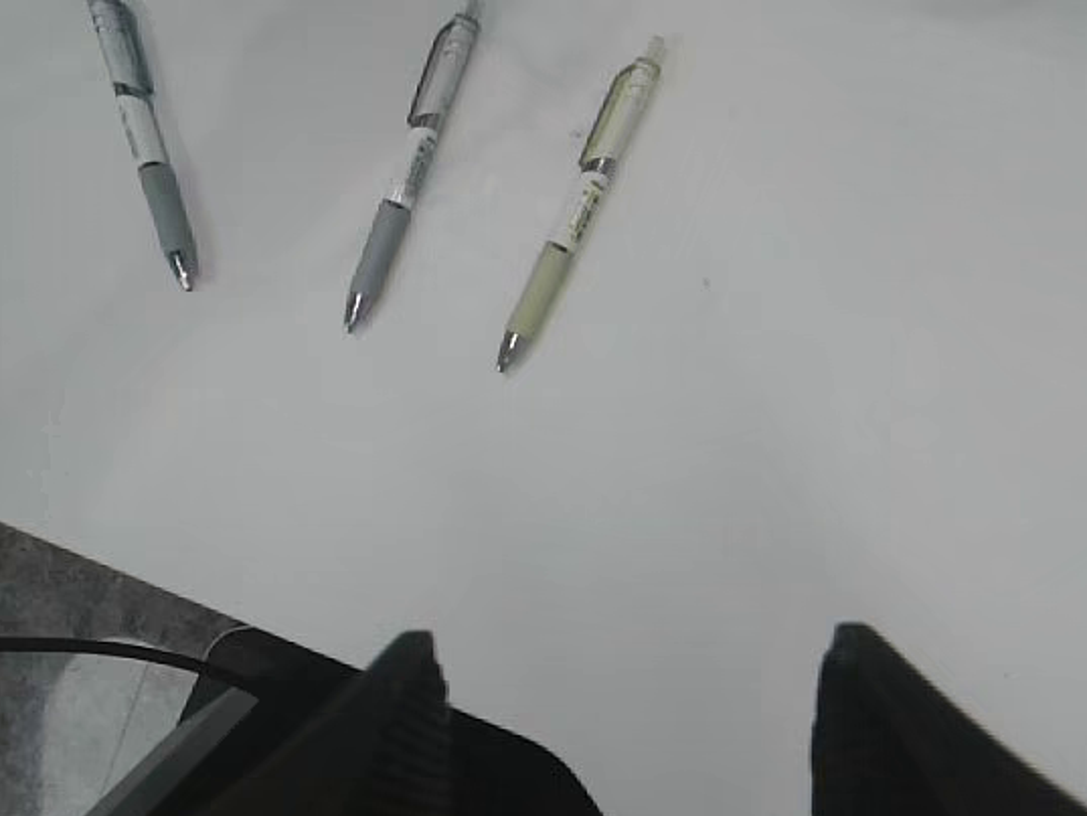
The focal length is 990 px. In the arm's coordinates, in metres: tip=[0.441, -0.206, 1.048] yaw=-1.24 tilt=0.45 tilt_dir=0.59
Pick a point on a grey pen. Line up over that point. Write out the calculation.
Grey pen: at (166, 191)
Where the gripper would land: (698, 519)
Offset right in the picture ≈ -0.219 m
Offset up in the picture ≈ 0.137 m
Picture right, in the arm's axes = (cos(yaw), sin(yaw)) = (cos(-1.24), sin(-1.24)) = (0.325, -0.946)
Picture up, in the arm's axes = (-sin(yaw), cos(yaw)) = (0.946, 0.325)
Move = offset right × picture right + offset up × picture up = -0.219 × (0.325, -0.946) + 0.137 × (0.946, 0.325) = (0.058, 0.252) m
Target = tip + move = (0.441, -0.206) + (0.058, 0.252) = (0.499, 0.046) m
Length of the move = √(0.058² + 0.252²) = 0.259 m
Already lined up (within 0.02 m)? 0.259 ≥ 0.02, so no
